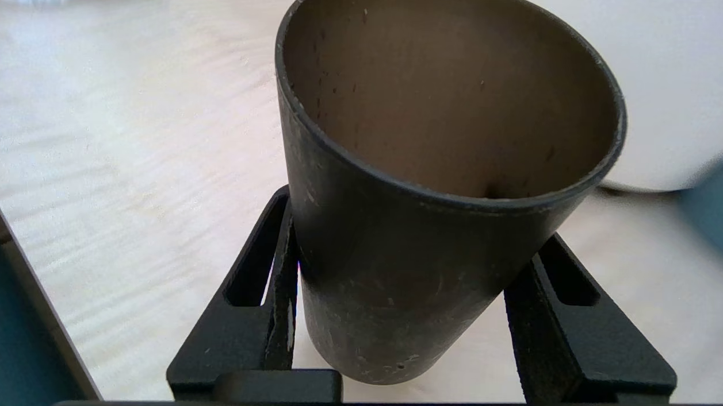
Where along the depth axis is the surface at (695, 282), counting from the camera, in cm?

About 24.9cm

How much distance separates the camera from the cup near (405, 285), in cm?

About 10.3cm

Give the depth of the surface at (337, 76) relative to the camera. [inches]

About 5.5in

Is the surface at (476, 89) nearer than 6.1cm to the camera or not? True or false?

False

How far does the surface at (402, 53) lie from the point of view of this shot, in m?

About 0.148m

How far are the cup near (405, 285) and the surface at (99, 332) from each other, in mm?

About 168mm

